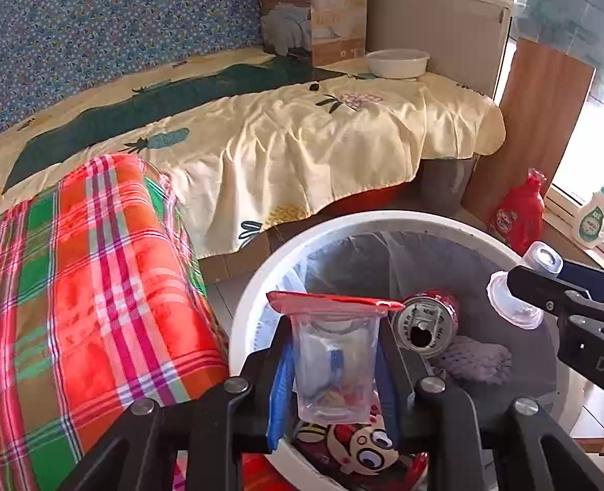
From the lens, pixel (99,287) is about 21.3 cm away.
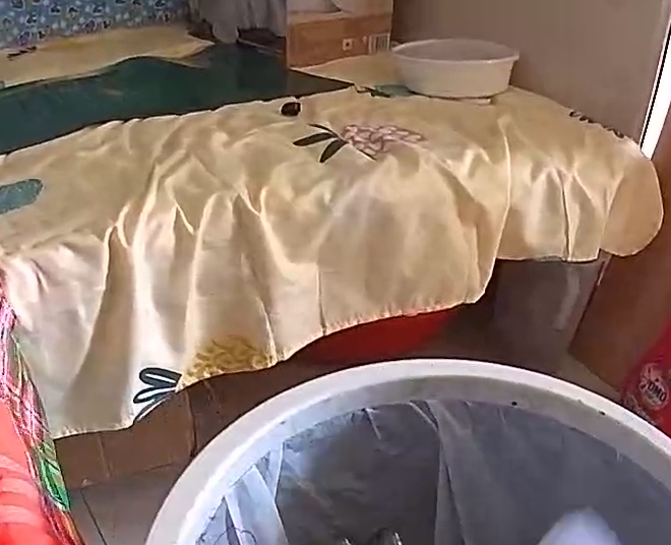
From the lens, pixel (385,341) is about 105.3 cm away.
